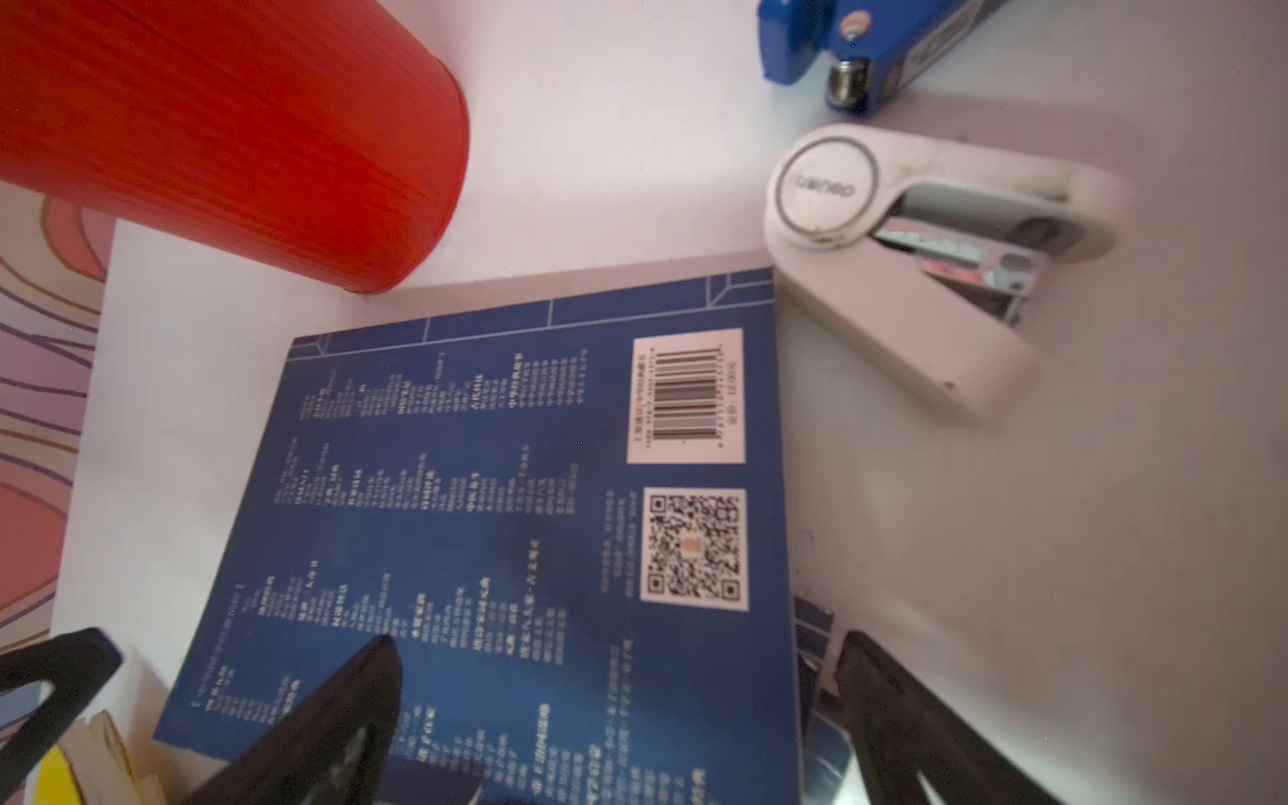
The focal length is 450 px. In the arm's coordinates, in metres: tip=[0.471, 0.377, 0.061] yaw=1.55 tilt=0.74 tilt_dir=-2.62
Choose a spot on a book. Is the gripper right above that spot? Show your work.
Book: at (512, 498)
Where the gripper would land: (643, 643)
Error right in the image ~ -0.041 m
Error up in the image ~ 0.029 m
Image right, in the arm's axes = (cos(yaw), sin(yaw)) = (cos(1.55), sin(1.55)) = (0.021, 1.000)
Image up, in the arm's axes = (-sin(yaw), cos(yaw)) = (-1.000, 0.021)
Move = error right * image right + error up * image up = -0.041 * (0.021, 1.000) + 0.029 * (-1.000, 0.021) = (-0.030, -0.040) m
Goal = tip + move = (0.471, 0.377) + (-0.030, -0.040) = (0.441, 0.337) m
Distance to move = sqrt((-0.030)**2 + (-0.040)**2) = 0.050 m
Lined up (within 0.02 m)? 0.050 >= 0.02, so no
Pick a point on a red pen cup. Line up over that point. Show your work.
Red pen cup: at (265, 127)
Where the gripper would land: (643, 643)
Error right in the image ~ -0.114 m
Error up in the image ~ 0.137 m
Image right, in the arm's axes = (cos(yaw), sin(yaw)) = (cos(1.55), sin(1.55)) = (0.021, 1.000)
Image up, in the arm's axes = (-sin(yaw), cos(yaw)) = (-1.000, 0.021)
Move = error right * image right + error up * image up = -0.114 * (0.021, 1.000) + 0.137 * (-1.000, 0.021) = (-0.139, -0.111) m
Goal = tip + move = (0.471, 0.377) + (-0.139, -0.111) = (0.332, 0.266) m
Distance to move = sqrt((-0.139)**2 + (-0.111)**2) = 0.178 m
Already lined up (within 0.02 m)? 0.178 >= 0.02, so no
